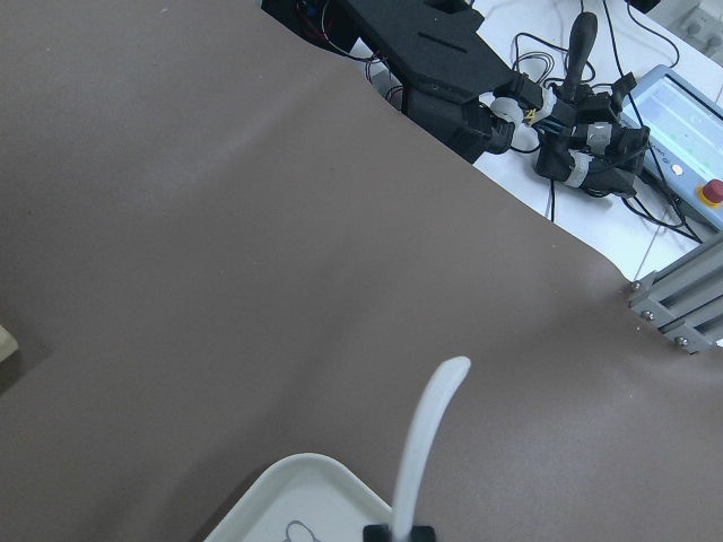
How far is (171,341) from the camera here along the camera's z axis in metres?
0.321

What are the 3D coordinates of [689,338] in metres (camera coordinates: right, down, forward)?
(0.257, 0.050, 0.411)

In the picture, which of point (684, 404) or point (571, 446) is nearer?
point (571, 446)

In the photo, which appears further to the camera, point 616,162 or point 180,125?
point 616,162

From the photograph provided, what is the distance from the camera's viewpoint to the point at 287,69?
1.521ft

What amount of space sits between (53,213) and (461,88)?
343 millimetres

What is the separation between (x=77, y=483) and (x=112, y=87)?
0.289 m

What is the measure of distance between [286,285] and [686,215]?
538 mm

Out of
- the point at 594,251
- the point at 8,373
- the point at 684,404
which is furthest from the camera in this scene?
the point at 594,251

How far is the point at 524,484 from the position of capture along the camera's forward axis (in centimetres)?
33.4

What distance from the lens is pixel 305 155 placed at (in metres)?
0.421

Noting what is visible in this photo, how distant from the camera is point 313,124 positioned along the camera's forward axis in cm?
43.9

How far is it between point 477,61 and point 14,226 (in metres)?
0.406

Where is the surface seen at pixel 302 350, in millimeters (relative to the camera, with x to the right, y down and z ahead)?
(-39, 50, 340)

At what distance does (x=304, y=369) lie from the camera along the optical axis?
33.4 centimetres

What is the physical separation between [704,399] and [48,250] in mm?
480

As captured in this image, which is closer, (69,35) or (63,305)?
(63,305)

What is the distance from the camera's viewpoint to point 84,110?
38.7 centimetres

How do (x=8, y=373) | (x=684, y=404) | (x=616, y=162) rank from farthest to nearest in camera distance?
(x=616, y=162)
(x=684, y=404)
(x=8, y=373)

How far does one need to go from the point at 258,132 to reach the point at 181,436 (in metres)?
0.240

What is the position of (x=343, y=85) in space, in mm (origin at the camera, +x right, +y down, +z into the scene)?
(-16, -169, 471)

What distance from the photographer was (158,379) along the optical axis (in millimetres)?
309

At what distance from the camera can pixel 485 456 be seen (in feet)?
1.104
